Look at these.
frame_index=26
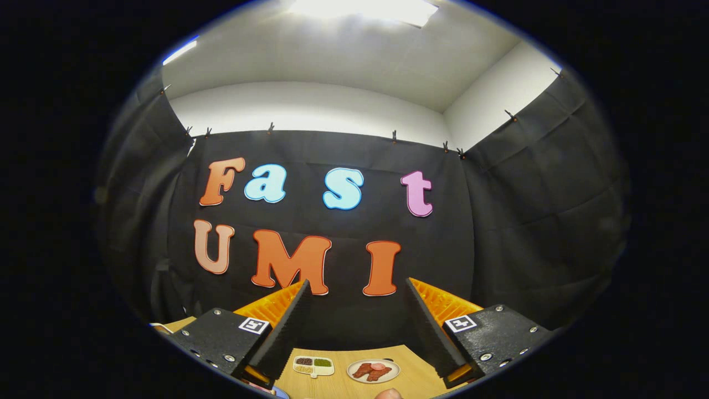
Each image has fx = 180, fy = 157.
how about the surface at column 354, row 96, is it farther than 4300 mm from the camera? no
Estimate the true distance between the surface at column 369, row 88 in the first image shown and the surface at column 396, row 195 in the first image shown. 2445 mm
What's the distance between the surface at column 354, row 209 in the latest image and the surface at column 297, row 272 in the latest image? 400 mm
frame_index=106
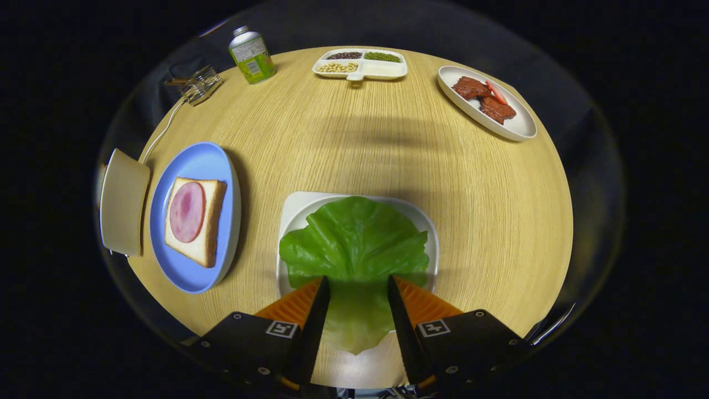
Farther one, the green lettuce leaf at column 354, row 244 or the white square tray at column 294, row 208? the white square tray
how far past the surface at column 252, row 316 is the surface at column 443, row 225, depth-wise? 98 mm
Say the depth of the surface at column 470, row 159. 182 mm
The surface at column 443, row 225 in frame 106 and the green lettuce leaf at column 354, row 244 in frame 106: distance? 91 mm
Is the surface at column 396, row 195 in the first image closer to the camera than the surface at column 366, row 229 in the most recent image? no
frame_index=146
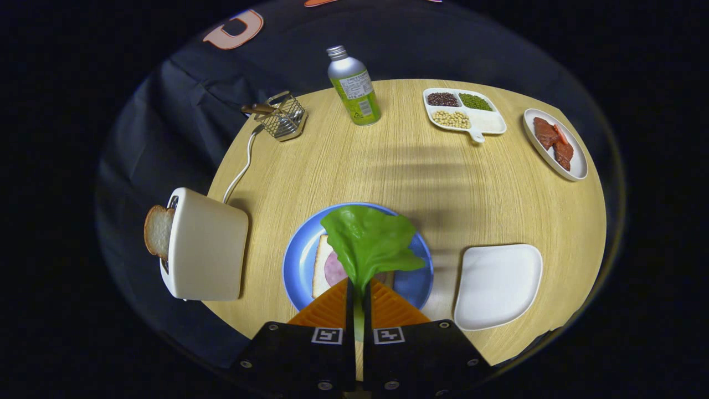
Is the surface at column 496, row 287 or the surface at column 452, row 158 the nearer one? the surface at column 496, row 287
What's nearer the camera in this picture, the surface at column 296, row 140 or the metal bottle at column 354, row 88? the metal bottle at column 354, row 88
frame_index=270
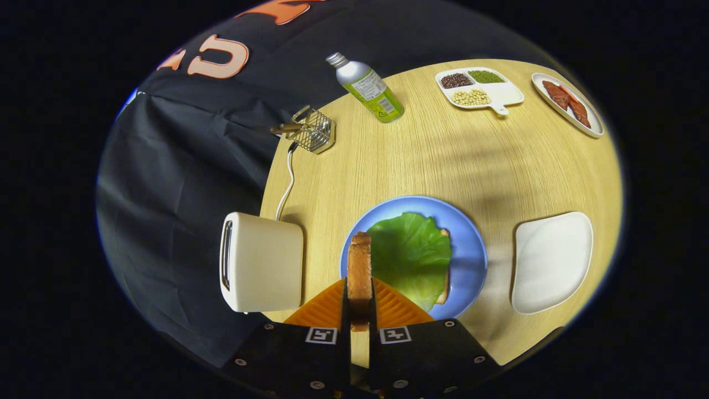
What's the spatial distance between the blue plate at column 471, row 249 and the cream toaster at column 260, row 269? 327 mm
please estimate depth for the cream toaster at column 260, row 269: 272 mm
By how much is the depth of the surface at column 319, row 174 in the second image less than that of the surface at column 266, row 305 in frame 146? 76 mm
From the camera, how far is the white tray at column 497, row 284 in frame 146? 170 mm
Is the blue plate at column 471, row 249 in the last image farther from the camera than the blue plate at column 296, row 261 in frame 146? no
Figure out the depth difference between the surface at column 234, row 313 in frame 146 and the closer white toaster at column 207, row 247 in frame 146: 52 mm
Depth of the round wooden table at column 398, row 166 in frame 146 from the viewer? 279 mm
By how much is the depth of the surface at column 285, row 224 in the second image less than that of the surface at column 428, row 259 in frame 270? 34 mm
